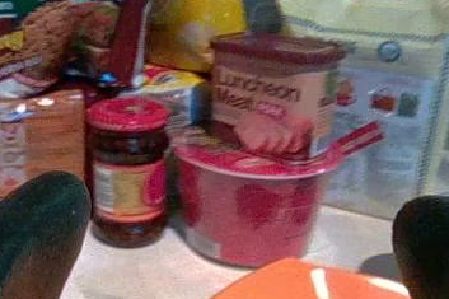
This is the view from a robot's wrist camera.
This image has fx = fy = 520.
- Which of the image's two halves, right or left, should you print if you want the jar in the print?
A: left B: right
- A: left
- Of the two upright gridlines in a rule-of-thirds overlay, which one, right or left, is closer to the jar?
A: left B: right
- A: left
